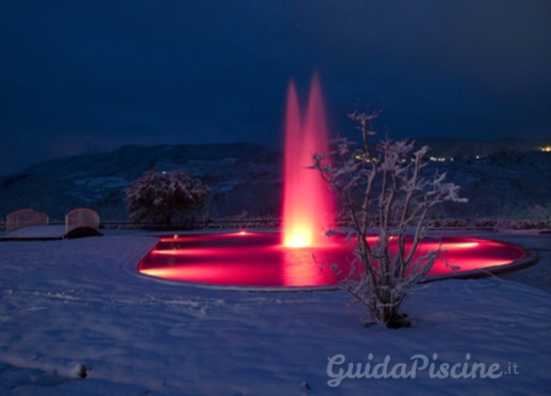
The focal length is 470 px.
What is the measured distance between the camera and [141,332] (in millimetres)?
4809

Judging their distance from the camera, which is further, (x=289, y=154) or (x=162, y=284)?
(x=289, y=154)

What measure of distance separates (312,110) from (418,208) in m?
16.6

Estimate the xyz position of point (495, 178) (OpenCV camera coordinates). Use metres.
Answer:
(26.50, -2.40, 57.03)

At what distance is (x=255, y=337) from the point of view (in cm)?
456

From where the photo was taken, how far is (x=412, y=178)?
4.67 m

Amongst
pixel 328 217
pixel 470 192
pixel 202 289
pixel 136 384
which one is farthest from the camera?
pixel 470 192

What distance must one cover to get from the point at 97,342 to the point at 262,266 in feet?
22.6

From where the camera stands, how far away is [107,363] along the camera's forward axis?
3.96 metres

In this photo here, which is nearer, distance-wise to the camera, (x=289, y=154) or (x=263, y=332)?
(x=263, y=332)

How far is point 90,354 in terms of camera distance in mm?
4195

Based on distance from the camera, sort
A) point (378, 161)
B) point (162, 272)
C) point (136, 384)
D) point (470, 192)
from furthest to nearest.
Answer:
point (470, 192)
point (162, 272)
point (378, 161)
point (136, 384)

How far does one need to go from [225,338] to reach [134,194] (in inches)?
962

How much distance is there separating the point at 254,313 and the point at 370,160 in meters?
2.26

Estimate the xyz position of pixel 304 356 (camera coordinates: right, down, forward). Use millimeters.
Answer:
(249, 1347, 4027)

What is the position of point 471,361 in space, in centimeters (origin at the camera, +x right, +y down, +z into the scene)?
(161, 134, 388)

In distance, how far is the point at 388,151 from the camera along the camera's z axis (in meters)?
4.93

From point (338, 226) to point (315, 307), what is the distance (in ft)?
76.0

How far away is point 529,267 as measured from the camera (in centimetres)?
973

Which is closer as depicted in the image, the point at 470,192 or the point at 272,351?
the point at 272,351

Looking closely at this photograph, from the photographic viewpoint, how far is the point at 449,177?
56719 mm

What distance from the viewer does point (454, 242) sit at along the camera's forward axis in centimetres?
1836

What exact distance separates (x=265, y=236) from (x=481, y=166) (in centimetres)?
4921
